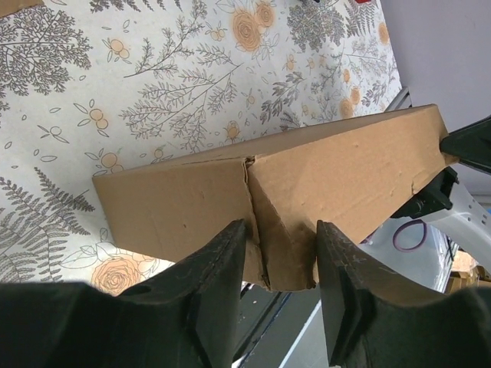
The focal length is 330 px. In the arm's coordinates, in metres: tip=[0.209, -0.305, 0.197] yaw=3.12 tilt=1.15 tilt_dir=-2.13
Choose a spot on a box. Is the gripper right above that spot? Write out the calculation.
Box: at (338, 172)
Spot straight below the gripper: (284, 229)
Error right in the image ≈ 0.039 m
Error up in the image ≈ 0.029 m
Image right, in the arm's axes = (cos(yaw), sin(yaw)) = (cos(3.12), sin(3.12)) = (-1.000, 0.022)
Image up, in the arm's axes = (-sin(yaw), cos(yaw)) = (-0.022, -1.000)
Move = error right × image right + error up × image up = 0.039 × (-1.000, 0.022) + 0.029 × (-0.022, -1.000) = (-0.040, -0.028) m
Goal = tip + move = (0.209, -0.305) + (-0.040, -0.028) = (0.169, -0.333) m
Length of the move = √((-0.040)² + (-0.028)²) = 0.049 m
Lined up (within 0.02 m)? 0.049 ≥ 0.02, so no
